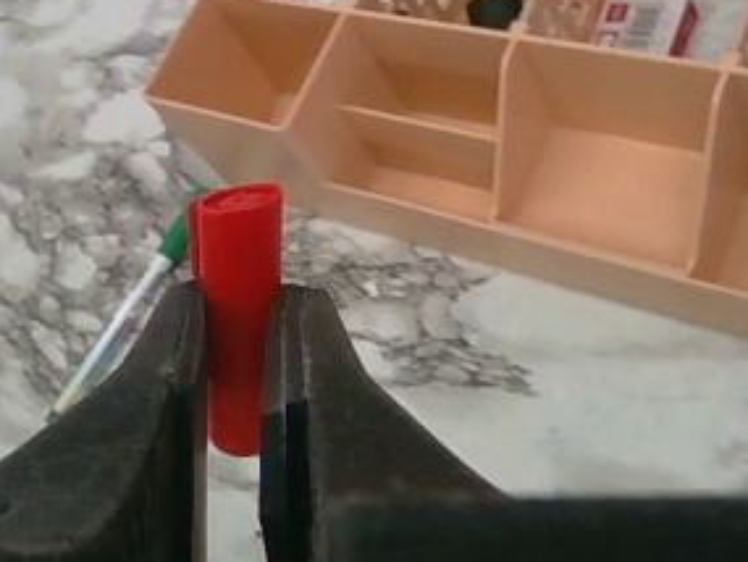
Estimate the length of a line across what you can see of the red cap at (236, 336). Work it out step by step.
Real size ≈ 3.7 cm
Endpoints: (236, 187), (236, 455)
Size in the image = 455 - 187 = 268 px
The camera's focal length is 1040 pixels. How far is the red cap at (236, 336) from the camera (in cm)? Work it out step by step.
Depth = focal length × real size / size in the image = 1040 × 3.7 / 268 = 14.4 cm
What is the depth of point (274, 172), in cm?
47.8
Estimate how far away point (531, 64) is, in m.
0.408
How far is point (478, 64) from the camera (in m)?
0.428
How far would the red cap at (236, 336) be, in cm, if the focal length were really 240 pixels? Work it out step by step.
Depth = focal length × real size / size in the image = 240 × 3.7 / 268 = 3.3 cm
